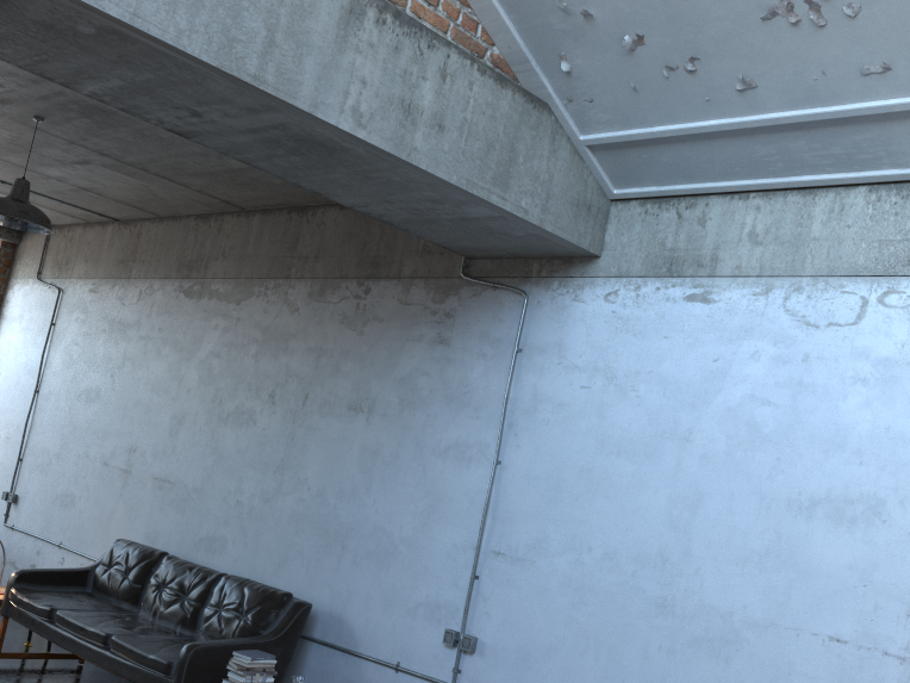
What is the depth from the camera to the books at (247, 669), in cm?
628.7
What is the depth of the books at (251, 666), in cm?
628.4
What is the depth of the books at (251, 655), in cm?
630.3
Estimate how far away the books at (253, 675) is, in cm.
628.8
